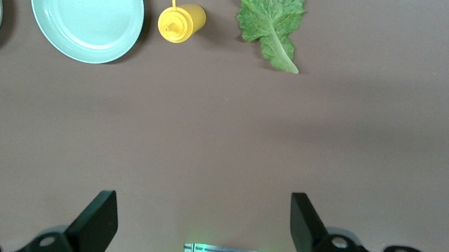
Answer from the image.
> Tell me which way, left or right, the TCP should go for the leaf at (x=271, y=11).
right
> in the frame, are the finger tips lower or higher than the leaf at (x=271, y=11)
lower
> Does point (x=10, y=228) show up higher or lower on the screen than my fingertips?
lower
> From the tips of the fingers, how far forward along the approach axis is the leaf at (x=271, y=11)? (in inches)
13.8
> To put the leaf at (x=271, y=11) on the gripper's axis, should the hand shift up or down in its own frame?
up
